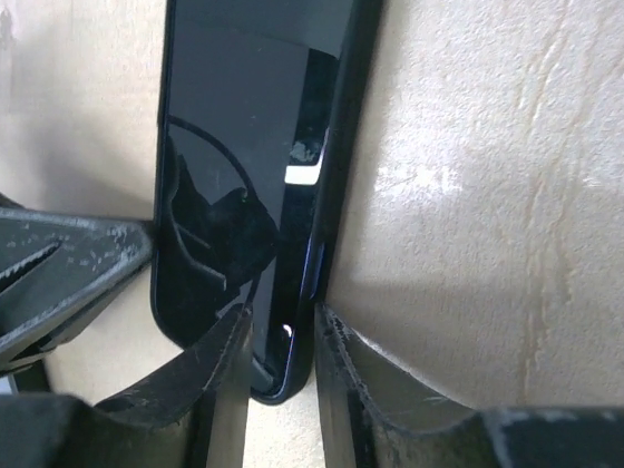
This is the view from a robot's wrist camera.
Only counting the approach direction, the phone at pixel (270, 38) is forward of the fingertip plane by 5.9 centimeters.
